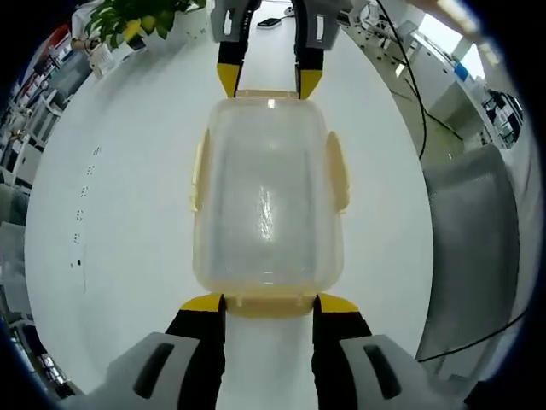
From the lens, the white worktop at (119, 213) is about 191 mm away.
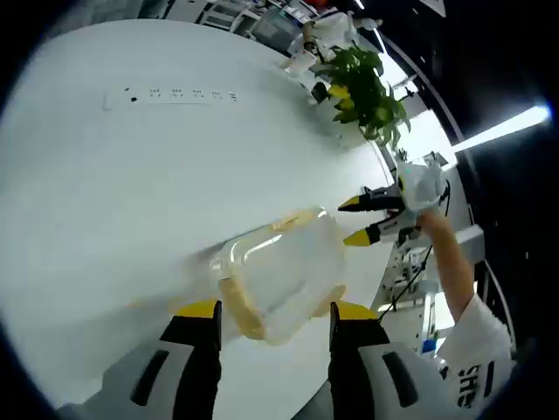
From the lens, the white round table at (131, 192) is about 160 mm away.
